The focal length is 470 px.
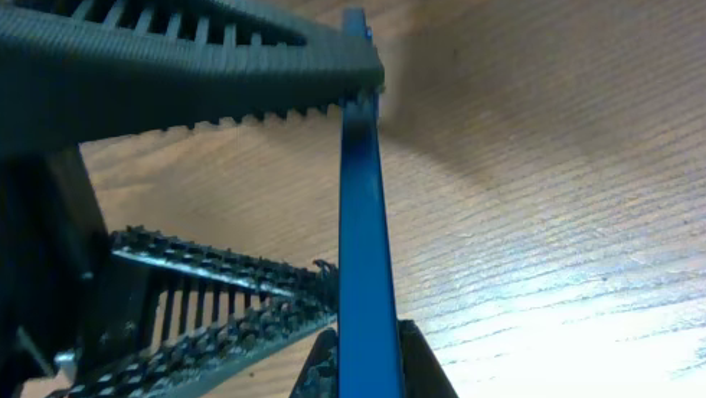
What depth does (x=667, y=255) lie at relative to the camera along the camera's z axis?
0.662ft

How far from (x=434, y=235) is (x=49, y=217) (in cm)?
17.3

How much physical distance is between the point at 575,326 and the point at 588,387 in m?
0.028

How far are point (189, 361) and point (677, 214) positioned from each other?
0.667 feet

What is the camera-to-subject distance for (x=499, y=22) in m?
0.230

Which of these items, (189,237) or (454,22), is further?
(189,237)

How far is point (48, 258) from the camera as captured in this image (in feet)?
0.403

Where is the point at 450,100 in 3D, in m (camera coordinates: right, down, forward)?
(0.050, -0.051, 0.239)

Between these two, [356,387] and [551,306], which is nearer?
[356,387]

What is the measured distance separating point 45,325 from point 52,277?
13mm

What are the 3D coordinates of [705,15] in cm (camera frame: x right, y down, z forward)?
(15.0, -7.8, 19.7)

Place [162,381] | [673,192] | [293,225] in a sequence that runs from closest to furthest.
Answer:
[162,381], [673,192], [293,225]

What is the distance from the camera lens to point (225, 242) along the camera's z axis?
29.4 cm

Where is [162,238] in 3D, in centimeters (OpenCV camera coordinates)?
(-6.3, 1.3, 15.4)

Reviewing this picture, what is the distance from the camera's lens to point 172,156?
31.1cm

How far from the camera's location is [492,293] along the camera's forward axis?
0.231m

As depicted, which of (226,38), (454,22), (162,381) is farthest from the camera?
(454,22)

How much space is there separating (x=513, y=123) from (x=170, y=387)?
186 mm

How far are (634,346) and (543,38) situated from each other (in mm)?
148

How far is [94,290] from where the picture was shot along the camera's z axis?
0.447 feet

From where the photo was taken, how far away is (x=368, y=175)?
102 millimetres

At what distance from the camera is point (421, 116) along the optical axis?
0.245 m

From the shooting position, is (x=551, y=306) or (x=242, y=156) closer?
(x=551, y=306)
